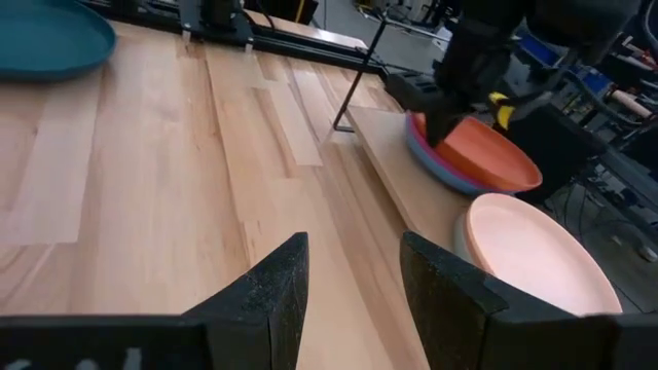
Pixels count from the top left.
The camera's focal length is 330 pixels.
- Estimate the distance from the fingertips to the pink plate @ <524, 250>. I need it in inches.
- 14.2 in
